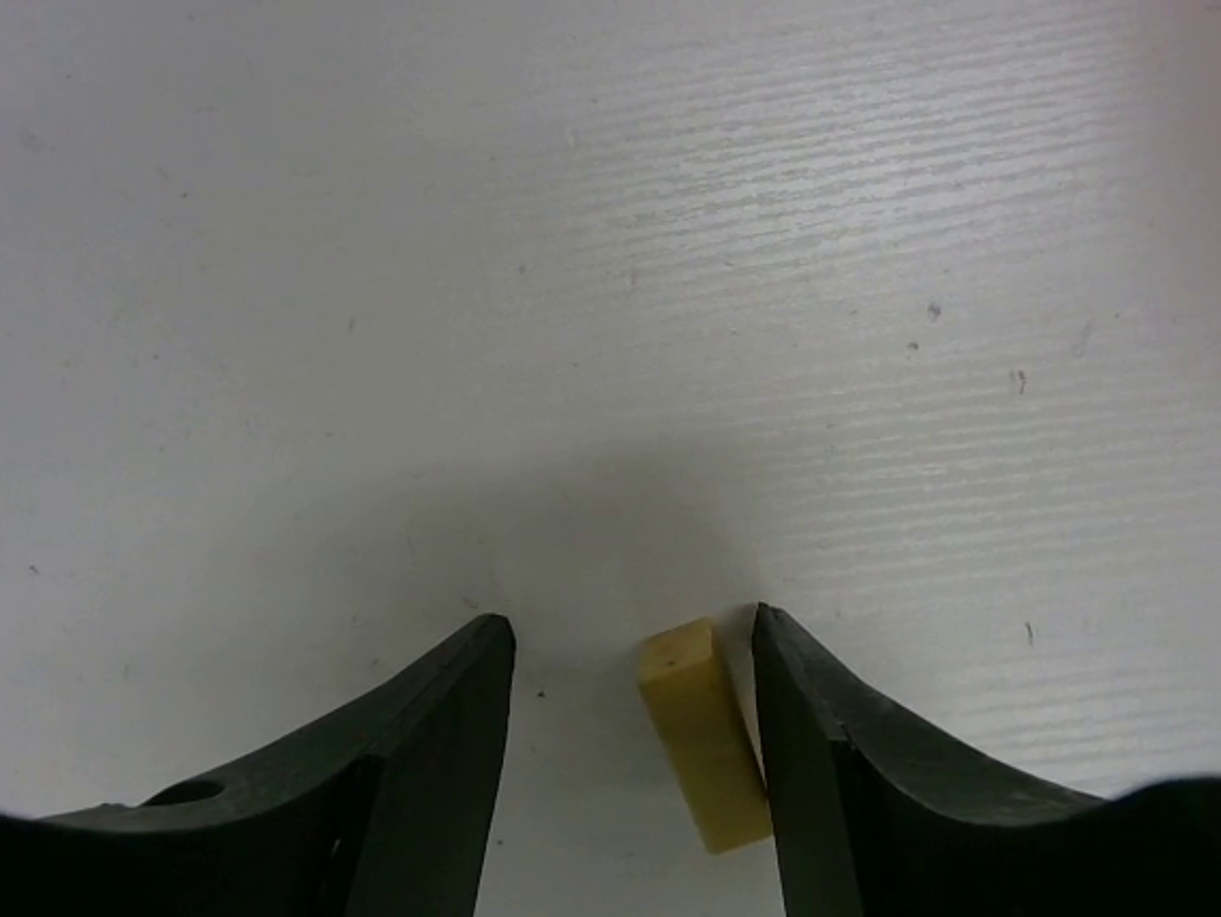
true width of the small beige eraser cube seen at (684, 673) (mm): 14
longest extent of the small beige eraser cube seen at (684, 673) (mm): 39
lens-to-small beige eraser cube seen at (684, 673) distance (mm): 138
